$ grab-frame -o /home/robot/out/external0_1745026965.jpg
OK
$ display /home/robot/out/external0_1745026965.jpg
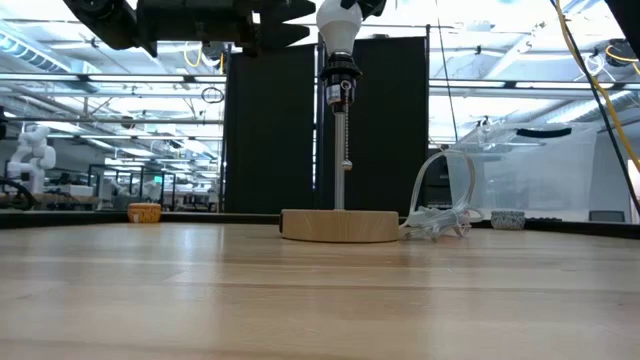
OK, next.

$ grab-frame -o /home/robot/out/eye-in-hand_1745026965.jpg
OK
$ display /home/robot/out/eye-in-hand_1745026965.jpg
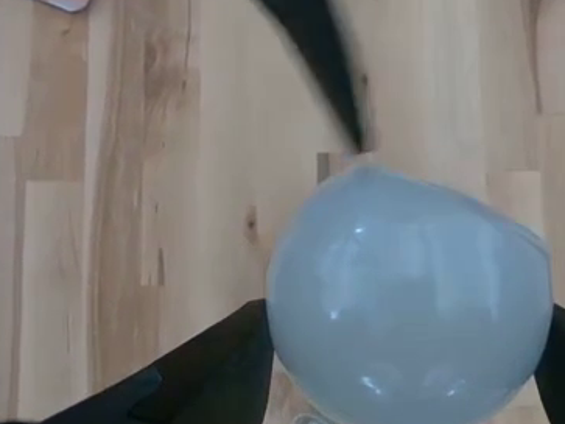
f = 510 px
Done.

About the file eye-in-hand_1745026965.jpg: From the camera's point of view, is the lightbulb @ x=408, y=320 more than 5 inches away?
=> no
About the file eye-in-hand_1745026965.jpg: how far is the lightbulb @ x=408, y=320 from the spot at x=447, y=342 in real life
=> around 0.3 inches
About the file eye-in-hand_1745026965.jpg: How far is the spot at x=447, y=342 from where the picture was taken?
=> around 3.3 inches
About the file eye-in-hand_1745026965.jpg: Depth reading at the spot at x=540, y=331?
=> around 3.4 inches
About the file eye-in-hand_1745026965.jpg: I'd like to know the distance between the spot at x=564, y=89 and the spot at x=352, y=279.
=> around 13.6 inches
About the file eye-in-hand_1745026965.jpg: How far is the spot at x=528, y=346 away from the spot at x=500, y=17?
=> around 13.7 inches
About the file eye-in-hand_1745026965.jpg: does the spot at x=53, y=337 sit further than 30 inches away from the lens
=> no
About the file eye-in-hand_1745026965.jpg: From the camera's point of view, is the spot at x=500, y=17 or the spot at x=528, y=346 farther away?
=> the spot at x=500, y=17
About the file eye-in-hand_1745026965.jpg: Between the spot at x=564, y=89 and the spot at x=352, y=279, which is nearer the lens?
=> the spot at x=352, y=279
